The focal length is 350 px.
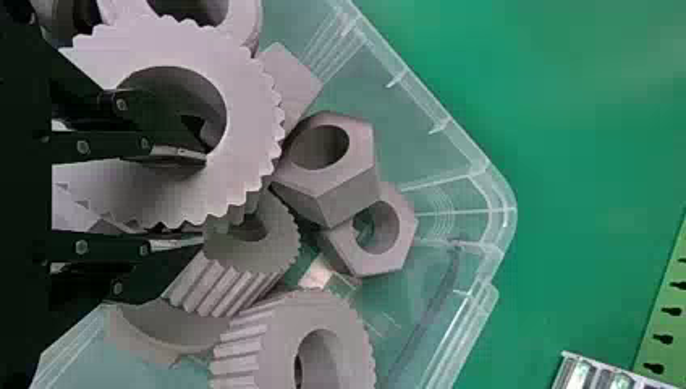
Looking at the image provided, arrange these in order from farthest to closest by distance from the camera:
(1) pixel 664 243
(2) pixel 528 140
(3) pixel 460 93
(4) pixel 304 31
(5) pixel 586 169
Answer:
(1) pixel 664 243 > (5) pixel 586 169 > (2) pixel 528 140 > (3) pixel 460 93 > (4) pixel 304 31

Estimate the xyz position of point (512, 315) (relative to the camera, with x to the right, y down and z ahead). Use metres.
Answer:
(0.222, 0.156, 0.460)

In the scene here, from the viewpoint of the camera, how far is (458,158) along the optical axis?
0.275 m

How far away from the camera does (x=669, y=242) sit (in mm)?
612

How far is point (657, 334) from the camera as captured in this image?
0.550 m

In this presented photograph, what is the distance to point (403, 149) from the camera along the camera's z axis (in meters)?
0.309

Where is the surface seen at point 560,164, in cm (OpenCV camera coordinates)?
(32.9, -5.1, 52.9)

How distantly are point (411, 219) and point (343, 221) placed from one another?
7.4cm

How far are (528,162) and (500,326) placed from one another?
23.2cm

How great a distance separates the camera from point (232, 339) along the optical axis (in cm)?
21.7

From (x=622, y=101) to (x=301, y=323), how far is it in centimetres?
68.8

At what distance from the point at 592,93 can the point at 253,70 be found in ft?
2.046

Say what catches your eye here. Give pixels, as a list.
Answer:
- gear [254, 174]

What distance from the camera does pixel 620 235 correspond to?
565mm

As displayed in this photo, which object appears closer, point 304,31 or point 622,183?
point 304,31

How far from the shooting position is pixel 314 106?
33.1 centimetres

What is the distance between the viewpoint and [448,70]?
0.465m

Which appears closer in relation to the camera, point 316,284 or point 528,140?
point 316,284
